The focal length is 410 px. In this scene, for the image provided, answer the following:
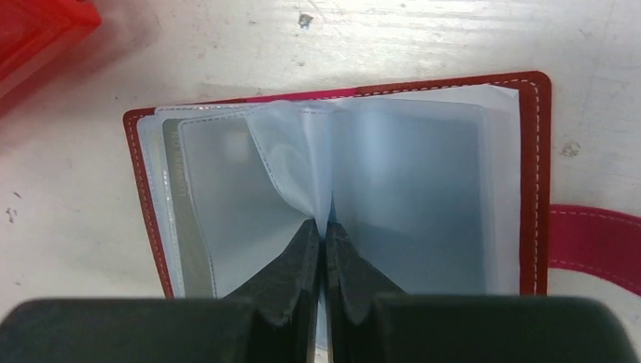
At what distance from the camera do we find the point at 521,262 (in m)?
0.123

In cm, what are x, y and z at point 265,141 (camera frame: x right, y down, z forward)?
(-1.9, -1.4, 13.9)

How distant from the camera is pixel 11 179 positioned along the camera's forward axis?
217 mm

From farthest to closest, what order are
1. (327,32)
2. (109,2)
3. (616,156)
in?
1. (109,2)
2. (327,32)
3. (616,156)

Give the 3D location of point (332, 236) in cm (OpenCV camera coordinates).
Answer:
(0.4, 1.7, 12.4)

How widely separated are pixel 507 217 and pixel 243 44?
4.24 inches

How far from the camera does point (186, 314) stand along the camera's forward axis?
33mm

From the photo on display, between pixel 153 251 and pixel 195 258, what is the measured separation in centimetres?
3.7

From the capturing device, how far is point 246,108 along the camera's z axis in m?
0.143

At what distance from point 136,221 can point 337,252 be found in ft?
0.405

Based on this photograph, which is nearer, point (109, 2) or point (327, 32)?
point (327, 32)

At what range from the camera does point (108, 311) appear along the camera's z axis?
3.4 centimetres

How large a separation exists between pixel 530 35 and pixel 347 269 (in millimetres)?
86

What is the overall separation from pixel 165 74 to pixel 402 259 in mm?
117

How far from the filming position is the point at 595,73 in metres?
0.112

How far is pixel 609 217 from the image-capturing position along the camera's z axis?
0.385 feet

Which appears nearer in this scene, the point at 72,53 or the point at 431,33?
the point at 431,33

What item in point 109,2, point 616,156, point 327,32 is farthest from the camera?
point 109,2

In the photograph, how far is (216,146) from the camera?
150 millimetres

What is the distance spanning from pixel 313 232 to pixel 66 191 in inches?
5.78

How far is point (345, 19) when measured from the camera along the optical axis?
13.3cm

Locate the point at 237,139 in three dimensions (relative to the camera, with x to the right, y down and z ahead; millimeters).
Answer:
(-30, -15, 145)

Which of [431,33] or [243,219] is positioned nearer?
[431,33]
